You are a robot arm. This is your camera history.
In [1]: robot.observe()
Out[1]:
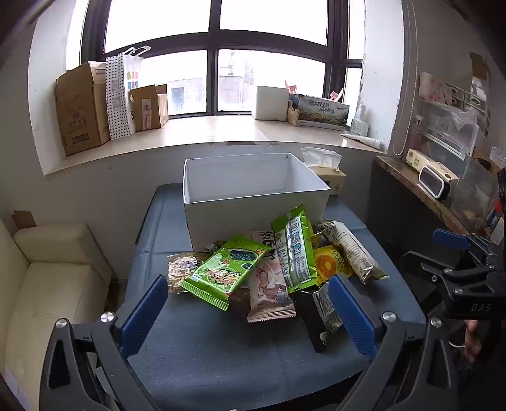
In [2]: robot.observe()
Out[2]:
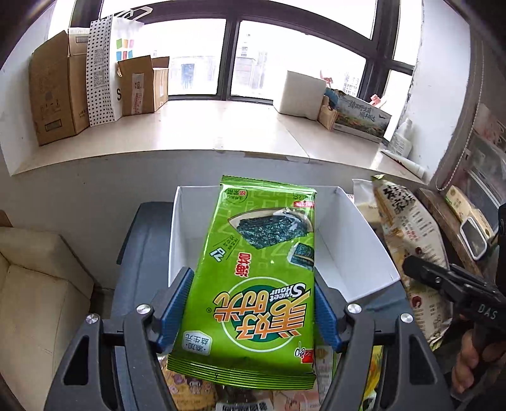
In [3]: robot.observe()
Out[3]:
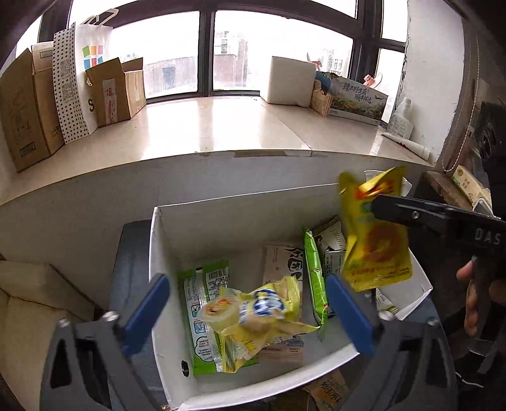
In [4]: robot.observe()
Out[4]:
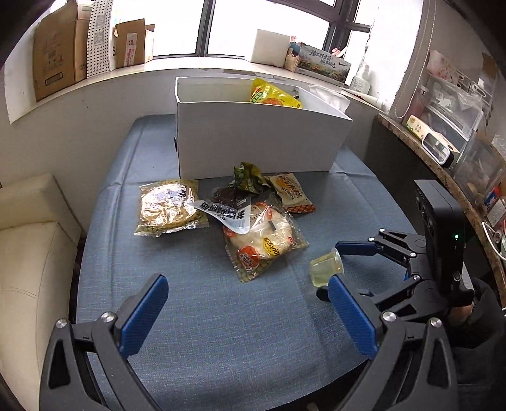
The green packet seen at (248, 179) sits twenty-four centimetres from the camera.
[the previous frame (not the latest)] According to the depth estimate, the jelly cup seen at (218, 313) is seventeen centimetres from the camera.
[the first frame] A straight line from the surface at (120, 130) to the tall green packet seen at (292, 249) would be eighty-five centimetres long.
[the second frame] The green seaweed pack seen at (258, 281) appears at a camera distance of ten centimetres.
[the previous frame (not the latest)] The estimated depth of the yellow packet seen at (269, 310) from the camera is sixteen centimetres.
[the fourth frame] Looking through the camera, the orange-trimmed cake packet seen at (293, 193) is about twenty-seven centimetres away.
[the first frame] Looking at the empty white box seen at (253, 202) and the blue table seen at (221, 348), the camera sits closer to the blue table.
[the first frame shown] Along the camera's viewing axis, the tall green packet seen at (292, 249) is thirty-one centimetres out.
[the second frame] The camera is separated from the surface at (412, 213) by thirteen centimetres.
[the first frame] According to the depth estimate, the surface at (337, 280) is ten centimetres from the camera.
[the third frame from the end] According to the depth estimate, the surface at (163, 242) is thirty-four centimetres from the camera.
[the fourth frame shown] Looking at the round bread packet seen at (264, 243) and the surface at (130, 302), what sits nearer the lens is the surface at (130, 302).
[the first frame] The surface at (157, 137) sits sixty-two centimetres from the camera.
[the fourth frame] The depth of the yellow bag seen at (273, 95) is thirty-two centimetres.
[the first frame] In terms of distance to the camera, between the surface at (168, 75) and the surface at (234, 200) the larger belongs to the surface at (168, 75).
